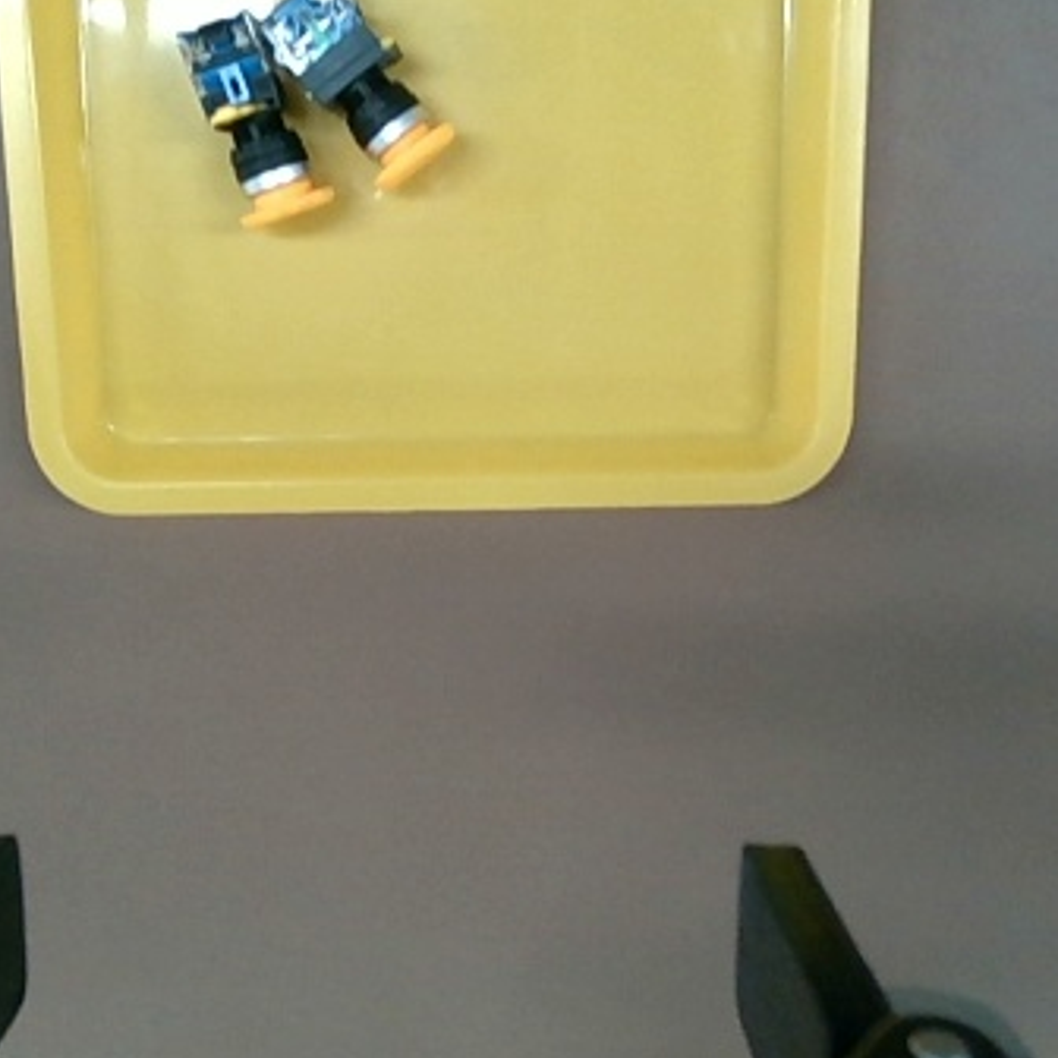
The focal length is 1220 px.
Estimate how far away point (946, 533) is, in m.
0.531
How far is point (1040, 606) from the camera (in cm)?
53.7
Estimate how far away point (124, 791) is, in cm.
55.2
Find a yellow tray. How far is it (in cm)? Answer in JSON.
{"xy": [602, 310], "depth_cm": 51.3}
